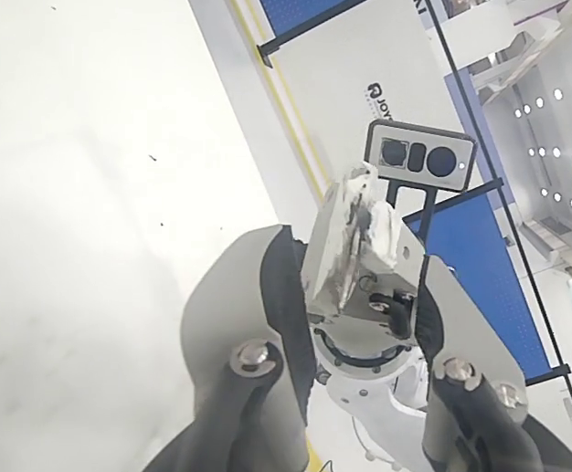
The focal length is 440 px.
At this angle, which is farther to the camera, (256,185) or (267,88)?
(267,88)

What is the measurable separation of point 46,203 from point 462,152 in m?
0.270

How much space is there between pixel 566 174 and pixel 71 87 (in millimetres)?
9412

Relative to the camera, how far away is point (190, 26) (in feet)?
2.067

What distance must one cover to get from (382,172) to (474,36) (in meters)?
7.908

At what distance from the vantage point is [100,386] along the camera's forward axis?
29.6 cm

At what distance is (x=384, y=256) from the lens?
0.527ft

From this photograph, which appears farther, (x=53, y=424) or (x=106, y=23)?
(x=106, y=23)

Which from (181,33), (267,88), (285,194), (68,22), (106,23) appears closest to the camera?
(68,22)

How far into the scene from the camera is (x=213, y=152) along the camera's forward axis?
22.12 inches

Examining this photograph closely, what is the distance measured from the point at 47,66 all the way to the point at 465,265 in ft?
10.108

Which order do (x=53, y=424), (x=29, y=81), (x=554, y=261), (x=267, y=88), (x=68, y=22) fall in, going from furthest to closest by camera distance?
(x=554, y=261)
(x=267, y=88)
(x=68, y=22)
(x=29, y=81)
(x=53, y=424)

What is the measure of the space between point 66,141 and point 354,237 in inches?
10.79

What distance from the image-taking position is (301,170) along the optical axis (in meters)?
3.197

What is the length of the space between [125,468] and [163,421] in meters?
0.046

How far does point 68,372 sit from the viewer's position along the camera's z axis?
282 millimetres

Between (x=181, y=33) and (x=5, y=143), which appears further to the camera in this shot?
(x=181, y=33)

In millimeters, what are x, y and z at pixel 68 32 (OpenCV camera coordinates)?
(-176, -166, 402)

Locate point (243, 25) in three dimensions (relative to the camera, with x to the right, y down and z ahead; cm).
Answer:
(-27.8, -143.2, 317.3)

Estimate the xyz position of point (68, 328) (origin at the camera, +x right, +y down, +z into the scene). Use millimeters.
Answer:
(-133, 58, 294)

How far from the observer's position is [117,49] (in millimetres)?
458

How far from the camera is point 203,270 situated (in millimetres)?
453

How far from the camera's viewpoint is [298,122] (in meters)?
3.238
